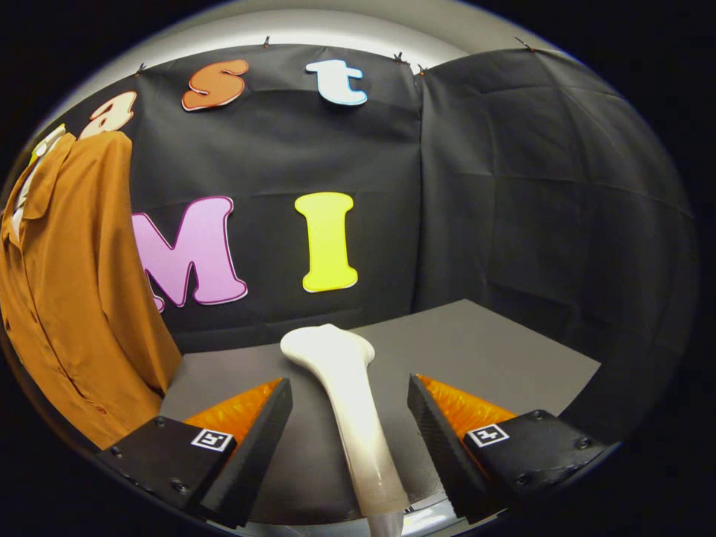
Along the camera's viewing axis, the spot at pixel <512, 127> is 51.6 cm out.
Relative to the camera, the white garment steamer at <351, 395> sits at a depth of 17.1 cm.
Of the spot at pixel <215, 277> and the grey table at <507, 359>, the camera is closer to the grey table at <507, 359>.
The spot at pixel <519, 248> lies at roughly 62.5 cm from the camera.
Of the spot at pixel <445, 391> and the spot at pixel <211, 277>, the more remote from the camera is the spot at pixel <211, 277>.
